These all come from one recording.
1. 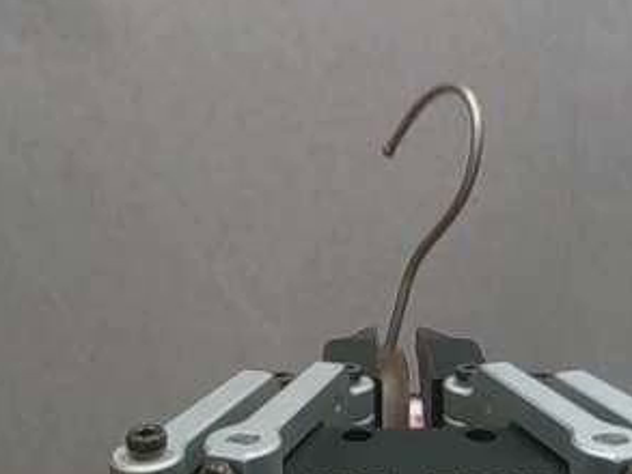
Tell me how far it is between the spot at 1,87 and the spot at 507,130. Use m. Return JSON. {"estimate_m": 0.91}
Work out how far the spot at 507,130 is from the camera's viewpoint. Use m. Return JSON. {"estimate_m": 1.51}
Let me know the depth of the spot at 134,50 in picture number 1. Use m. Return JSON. {"estimate_m": 1.52}
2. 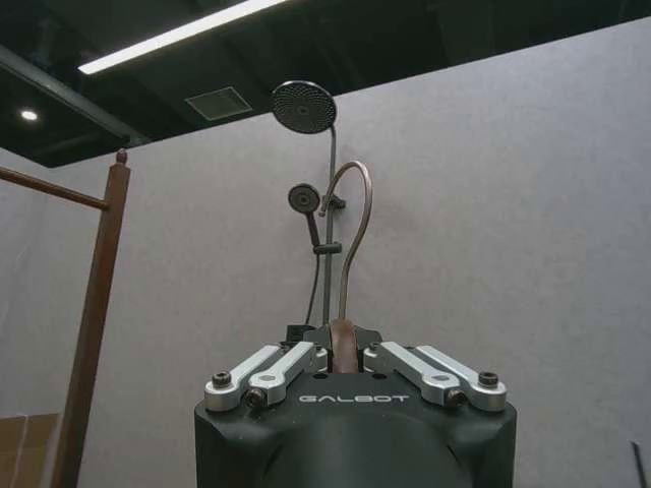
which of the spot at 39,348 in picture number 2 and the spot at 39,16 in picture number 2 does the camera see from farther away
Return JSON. {"estimate": "spot at 39,16 in picture number 2"}
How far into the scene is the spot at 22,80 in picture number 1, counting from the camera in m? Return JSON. {"estimate_m": 1.51}
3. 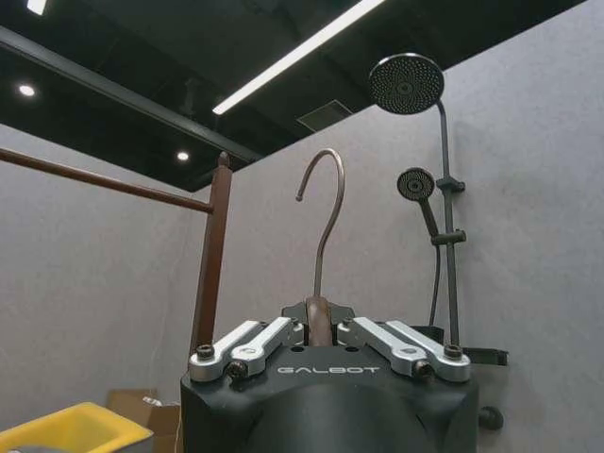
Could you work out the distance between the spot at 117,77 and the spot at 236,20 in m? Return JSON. {"estimate_m": 2.20}
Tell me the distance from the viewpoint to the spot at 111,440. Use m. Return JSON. {"estimate_m": 1.51}
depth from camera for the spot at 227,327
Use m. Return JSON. {"estimate_m": 2.05}
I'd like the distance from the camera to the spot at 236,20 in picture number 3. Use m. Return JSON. {"estimate_m": 3.21}
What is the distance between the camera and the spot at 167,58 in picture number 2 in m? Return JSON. {"estimate_m": 3.79}
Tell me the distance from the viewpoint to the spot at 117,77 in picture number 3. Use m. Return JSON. {"estimate_m": 4.58}
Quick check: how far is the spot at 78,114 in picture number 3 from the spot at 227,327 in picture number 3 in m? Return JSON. {"estimate_m": 4.68}
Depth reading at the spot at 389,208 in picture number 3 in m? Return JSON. {"estimate_m": 1.48}
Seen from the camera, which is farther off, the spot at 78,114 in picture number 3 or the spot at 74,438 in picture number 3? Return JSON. {"estimate": "spot at 78,114 in picture number 3"}
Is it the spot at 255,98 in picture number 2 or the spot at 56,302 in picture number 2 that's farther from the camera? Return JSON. {"estimate": "spot at 255,98 in picture number 2"}
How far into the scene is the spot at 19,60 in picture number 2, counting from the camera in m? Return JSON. {"estimate_m": 3.59}
